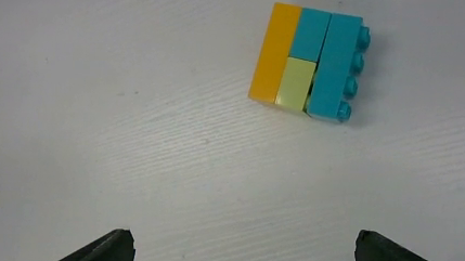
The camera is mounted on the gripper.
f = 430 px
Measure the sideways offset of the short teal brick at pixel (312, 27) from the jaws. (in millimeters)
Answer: About 42 millimeters right, I think.
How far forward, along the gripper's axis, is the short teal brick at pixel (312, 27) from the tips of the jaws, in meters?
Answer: 0.163 meters in the pointing direction.
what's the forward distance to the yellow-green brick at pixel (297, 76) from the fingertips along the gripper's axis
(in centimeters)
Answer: 14.2 centimeters or so.
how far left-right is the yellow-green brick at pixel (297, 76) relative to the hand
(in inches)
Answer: For the yellow-green brick at pixel (297, 76): 1.3 inches right.
